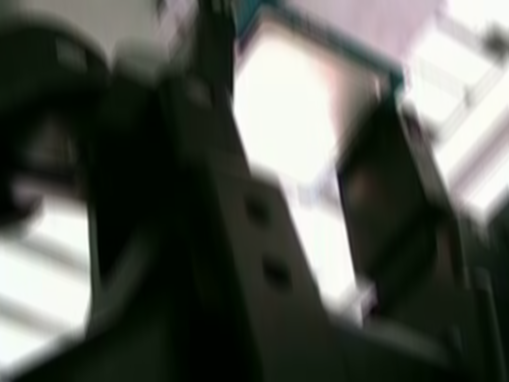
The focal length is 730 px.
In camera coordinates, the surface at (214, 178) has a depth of 9 centimetres.
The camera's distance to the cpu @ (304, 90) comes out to 15 centimetres.
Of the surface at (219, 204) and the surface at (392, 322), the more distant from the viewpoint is the surface at (392, 322).
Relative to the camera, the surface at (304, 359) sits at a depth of 7 centimetres.
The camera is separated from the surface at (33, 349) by 33 centimetres.
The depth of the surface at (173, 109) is 11 centimetres.
